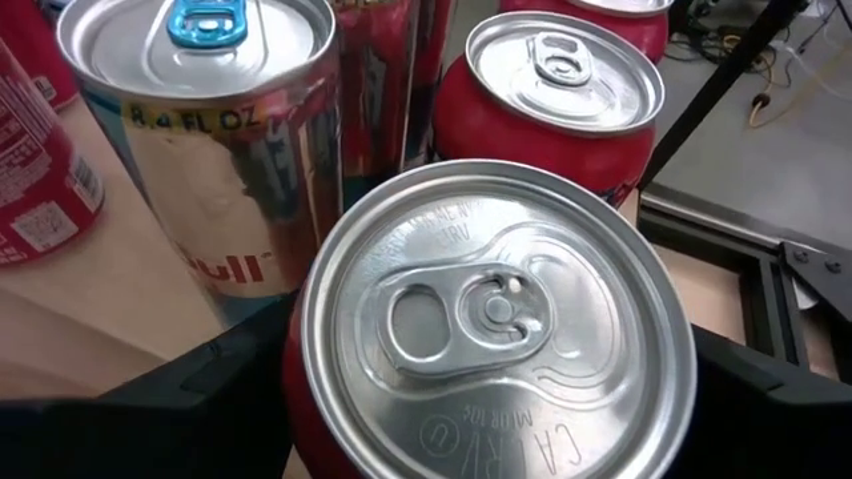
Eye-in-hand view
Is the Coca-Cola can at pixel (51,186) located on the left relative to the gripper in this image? Yes.
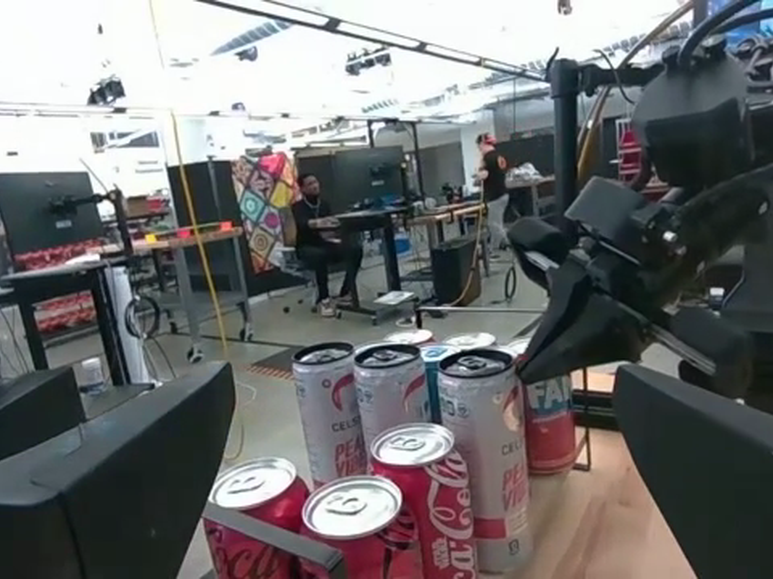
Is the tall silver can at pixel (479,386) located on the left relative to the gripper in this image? No.
